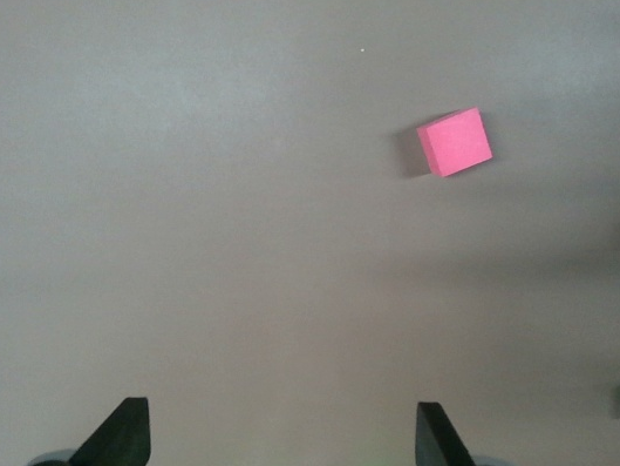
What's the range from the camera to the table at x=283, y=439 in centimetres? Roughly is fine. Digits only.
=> 68
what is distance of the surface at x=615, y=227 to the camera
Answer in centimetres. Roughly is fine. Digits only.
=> 58
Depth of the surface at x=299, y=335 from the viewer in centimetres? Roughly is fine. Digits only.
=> 64
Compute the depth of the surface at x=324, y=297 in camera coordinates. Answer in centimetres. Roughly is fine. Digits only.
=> 62
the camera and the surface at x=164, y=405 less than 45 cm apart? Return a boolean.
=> false
